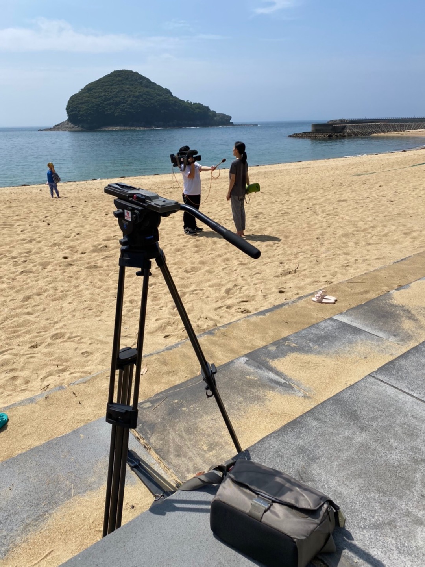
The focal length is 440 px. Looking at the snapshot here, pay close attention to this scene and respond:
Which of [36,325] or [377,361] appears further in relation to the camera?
[36,325]

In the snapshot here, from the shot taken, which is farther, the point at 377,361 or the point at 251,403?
the point at 377,361

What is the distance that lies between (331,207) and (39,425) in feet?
26.3

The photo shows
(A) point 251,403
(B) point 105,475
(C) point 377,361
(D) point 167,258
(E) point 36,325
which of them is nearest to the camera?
(B) point 105,475

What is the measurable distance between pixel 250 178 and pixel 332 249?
10.7 meters

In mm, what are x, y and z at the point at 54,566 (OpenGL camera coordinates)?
(-614, -1098, -1692)

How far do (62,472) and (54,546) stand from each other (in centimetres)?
38

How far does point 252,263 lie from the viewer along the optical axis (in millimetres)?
6145

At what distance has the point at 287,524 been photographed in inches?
52.4

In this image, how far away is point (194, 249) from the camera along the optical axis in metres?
6.90

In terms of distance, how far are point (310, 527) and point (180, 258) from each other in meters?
5.30

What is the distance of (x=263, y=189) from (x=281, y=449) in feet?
36.6

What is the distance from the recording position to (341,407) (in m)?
2.30

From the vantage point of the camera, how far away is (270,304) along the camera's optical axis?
15.4ft

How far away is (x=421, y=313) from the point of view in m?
3.71

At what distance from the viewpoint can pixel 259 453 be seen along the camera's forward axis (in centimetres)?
194

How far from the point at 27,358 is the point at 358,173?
14.4 meters

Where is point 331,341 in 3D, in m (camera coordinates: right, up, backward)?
(0.90, -0.44, -3.28)

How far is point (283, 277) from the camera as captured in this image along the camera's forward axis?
555 cm

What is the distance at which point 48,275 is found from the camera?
576cm

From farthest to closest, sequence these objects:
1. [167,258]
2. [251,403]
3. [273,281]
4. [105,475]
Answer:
[167,258] → [273,281] → [251,403] → [105,475]

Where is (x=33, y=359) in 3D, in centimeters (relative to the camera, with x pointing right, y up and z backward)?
(-152, -64, -369)

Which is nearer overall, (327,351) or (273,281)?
(327,351)
